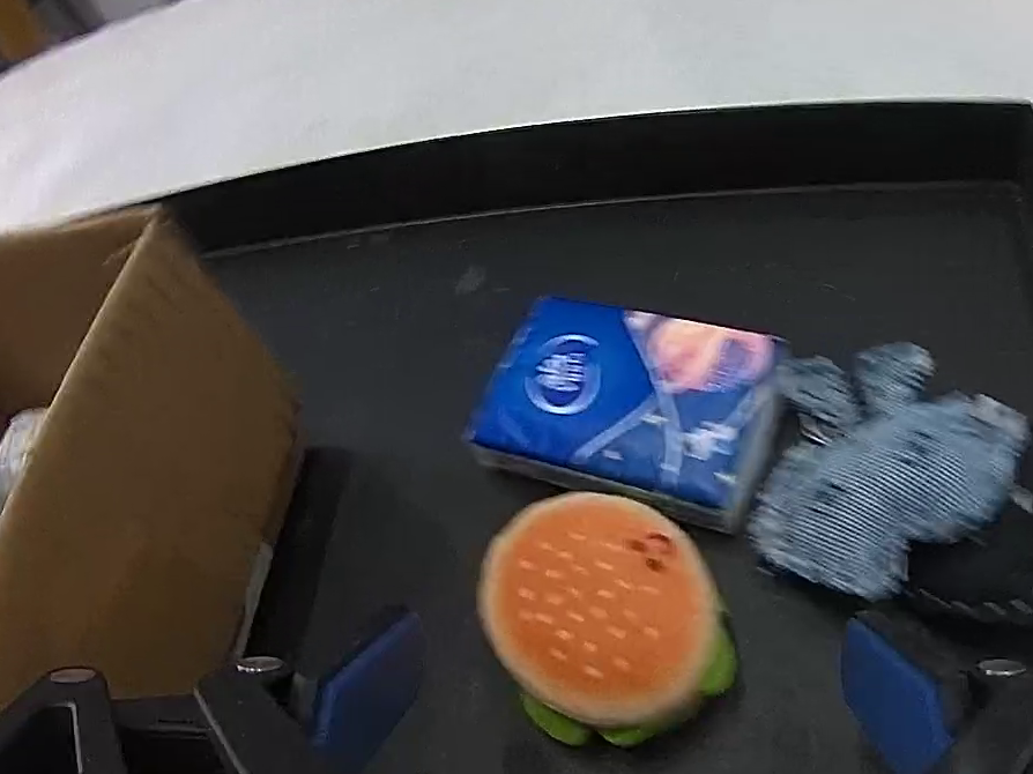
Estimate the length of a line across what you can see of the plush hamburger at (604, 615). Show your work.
Real size ≈ 4.8 cm
Opposite edges: (504, 668), (704, 563)
Size in the image = √((704 - 504)² + (668 - 563)²) = 226 px
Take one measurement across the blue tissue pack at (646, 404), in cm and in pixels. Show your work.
Real size ≈ 7.5 cm
Opposite edges: (498, 363), (774, 441)
Size in the image = √((774 - 498)² + (441 - 363)²) = 287 px
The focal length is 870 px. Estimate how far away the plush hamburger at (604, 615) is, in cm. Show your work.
Distance = focal length × real size / size in the image = 870 × 4.8 / 226 = 18.5 cm
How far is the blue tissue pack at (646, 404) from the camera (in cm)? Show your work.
Distance = focal length × real size / size in the image = 870 × 7.5 / 287 = 22.7 cm
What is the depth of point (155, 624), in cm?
16.7
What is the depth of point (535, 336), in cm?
23.1
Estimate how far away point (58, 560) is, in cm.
14.1
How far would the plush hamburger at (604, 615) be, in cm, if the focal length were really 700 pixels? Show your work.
Distance = focal length × real size / size in the image = 700 × 4.8 / 226 = 14.9 cm
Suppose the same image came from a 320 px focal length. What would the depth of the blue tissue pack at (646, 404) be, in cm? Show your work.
Distance = focal length × real size / size in the image = 320 × 7.5 / 287 = 8.4 cm
